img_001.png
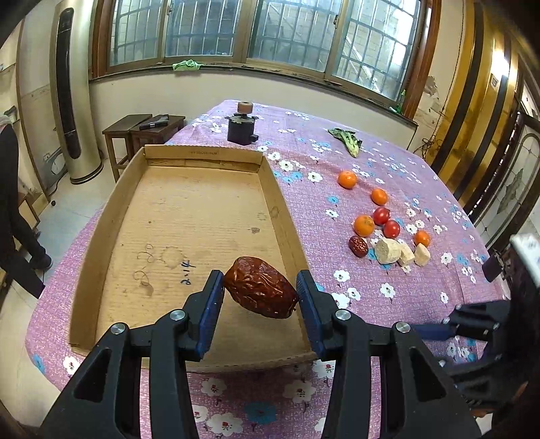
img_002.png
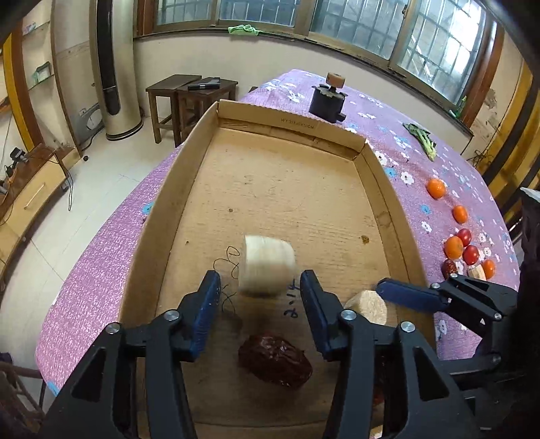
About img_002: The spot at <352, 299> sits 0.13 metres from the camera.
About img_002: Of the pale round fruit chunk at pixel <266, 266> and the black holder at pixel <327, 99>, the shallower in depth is the pale round fruit chunk.
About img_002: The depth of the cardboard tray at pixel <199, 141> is 0.18 metres.
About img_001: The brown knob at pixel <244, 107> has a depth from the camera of 0.39 metres.
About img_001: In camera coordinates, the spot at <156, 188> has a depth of 0.27 metres.
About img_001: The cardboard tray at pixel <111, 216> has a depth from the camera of 0.19 metres.
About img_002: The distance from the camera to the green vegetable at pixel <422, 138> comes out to 0.40 metres.
